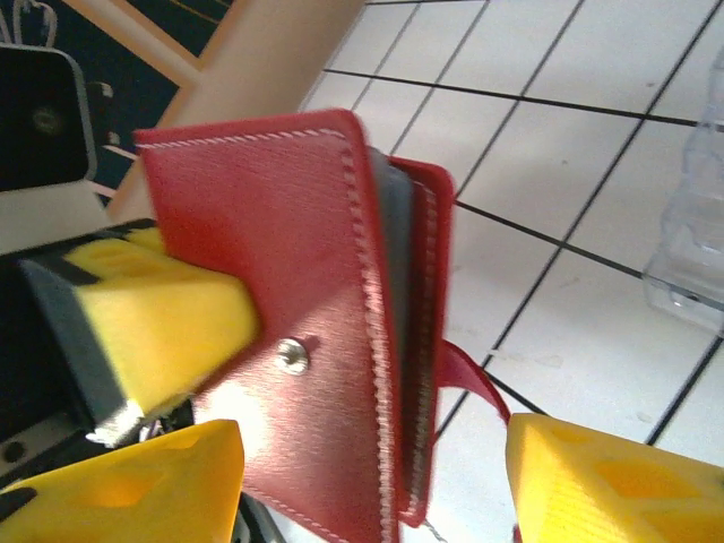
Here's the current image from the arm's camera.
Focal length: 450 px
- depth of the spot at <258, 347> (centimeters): 10.8
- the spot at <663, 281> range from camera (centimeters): 25.1
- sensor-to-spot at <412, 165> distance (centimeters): 8.5
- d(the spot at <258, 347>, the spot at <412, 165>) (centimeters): 5.7
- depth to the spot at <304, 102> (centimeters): 57.8
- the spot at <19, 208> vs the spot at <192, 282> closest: spot at <192, 282>
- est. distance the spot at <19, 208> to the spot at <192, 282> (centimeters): 7.9
